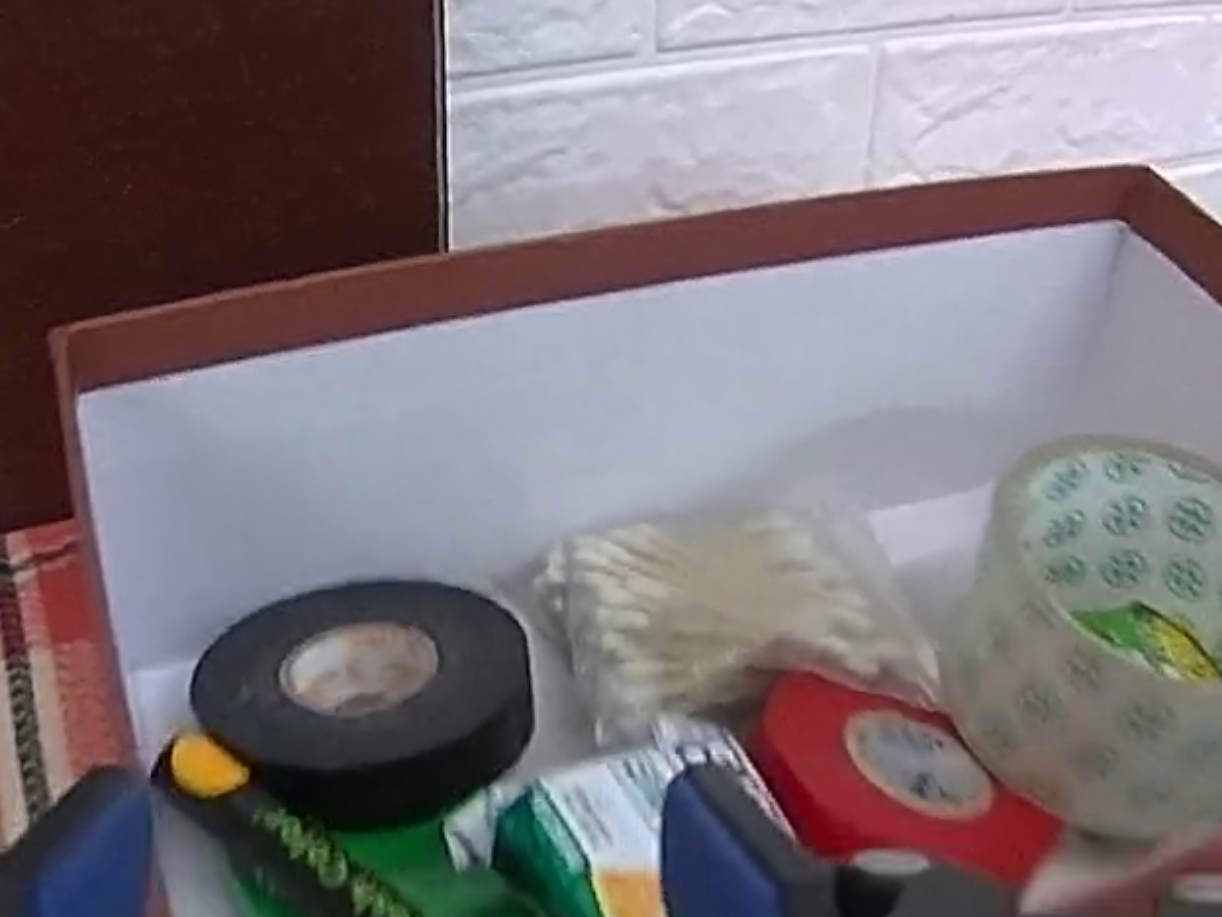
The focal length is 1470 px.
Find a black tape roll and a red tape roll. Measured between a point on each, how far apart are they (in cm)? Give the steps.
Black tape roll: at (369, 704), depth ≈ 31.9 cm
Red tape roll: at (858, 765), depth ≈ 29.6 cm
Difference in the image plane ≈ 10.5 cm
Depth difference = 31.9 − 29.6 = 2.3 cm
Distance = √(difference in the image plane² + depth difference²) = √(10.5² + 2.3²) = 10.7 cm
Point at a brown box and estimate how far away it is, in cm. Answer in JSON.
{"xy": [858, 349], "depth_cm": 36.5}
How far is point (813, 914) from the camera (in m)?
0.099
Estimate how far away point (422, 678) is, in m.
0.325
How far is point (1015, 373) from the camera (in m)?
0.385
